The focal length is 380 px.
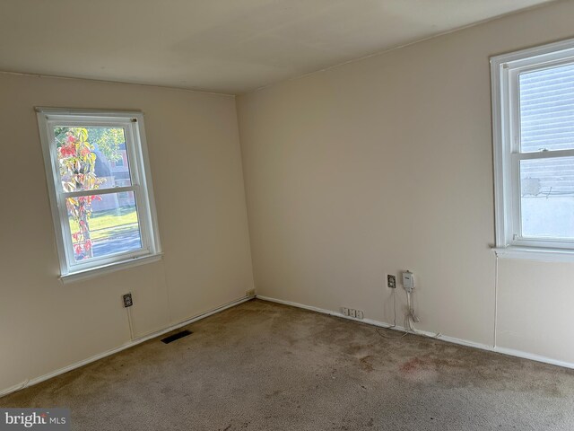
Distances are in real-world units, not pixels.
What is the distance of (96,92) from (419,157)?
269 centimetres

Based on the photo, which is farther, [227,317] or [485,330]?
[227,317]

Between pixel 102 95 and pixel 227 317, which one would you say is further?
pixel 227 317

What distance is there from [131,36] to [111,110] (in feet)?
3.75

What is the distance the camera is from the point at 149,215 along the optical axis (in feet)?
11.5

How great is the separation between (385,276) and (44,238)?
9.02ft

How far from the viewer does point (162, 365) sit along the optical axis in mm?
2943

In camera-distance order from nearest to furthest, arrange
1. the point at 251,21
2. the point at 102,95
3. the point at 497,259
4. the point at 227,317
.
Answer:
the point at 251,21 < the point at 497,259 < the point at 102,95 < the point at 227,317

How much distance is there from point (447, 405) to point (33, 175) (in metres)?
3.22

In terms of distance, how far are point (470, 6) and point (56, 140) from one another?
10.1 feet

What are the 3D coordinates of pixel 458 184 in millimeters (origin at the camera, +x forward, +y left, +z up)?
(2744, -1252, 226)

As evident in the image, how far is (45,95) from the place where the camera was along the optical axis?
9.46ft

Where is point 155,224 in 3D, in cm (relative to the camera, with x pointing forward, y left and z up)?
(353, 123, -9)

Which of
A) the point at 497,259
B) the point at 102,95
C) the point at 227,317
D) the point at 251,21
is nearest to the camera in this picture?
the point at 251,21

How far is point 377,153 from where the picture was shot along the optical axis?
3137 mm

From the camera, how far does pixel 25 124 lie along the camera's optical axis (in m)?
2.78

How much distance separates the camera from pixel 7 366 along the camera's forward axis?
272 centimetres

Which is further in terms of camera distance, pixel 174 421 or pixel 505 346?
pixel 505 346

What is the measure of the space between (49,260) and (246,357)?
170 centimetres

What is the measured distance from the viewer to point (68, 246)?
10.0ft

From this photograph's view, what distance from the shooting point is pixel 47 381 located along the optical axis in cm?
284

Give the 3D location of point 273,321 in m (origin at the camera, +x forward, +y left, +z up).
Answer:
(3.64, 0.13, -1.03)

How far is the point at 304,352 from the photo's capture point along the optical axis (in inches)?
117
